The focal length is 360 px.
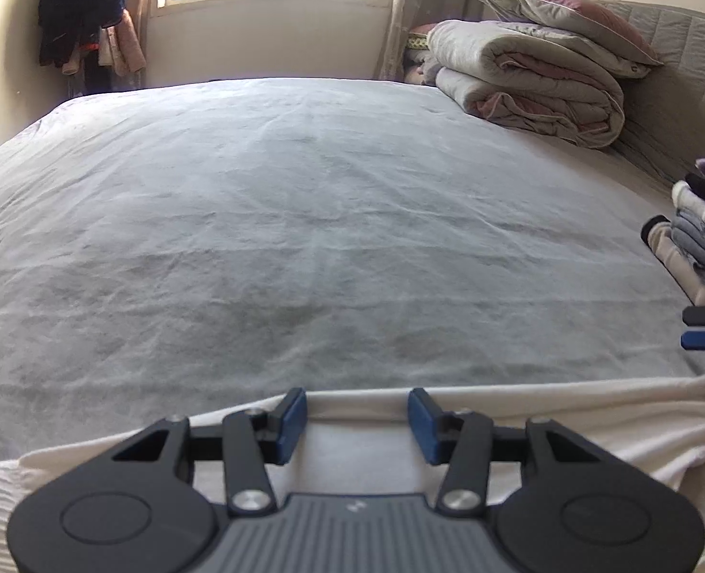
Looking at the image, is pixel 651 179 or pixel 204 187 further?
pixel 651 179

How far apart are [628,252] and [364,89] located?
88.0 centimetres

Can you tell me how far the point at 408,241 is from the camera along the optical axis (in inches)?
11.42

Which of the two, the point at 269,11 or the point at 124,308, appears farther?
the point at 269,11

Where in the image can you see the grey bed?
(312, 223)

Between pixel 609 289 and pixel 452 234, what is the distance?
0.535 feet

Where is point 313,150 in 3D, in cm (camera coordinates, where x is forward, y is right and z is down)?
(45.2, -5.1, -18.2)

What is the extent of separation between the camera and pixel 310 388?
6.83 inches

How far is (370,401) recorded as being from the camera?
6.33 inches

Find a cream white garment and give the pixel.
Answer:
(576,419)

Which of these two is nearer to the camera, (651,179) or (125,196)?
(125,196)

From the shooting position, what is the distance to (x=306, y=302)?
0.729 feet

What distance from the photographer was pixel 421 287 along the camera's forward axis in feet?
0.802

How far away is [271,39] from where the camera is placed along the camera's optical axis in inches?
71.01

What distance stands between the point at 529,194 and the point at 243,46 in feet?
7.079

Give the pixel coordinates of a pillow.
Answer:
(580, 19)

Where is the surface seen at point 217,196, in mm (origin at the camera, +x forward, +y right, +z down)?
(330, -133, -90)

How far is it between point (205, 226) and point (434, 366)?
217 millimetres

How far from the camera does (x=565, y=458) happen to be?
0.238 feet

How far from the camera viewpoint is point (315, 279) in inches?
9.47
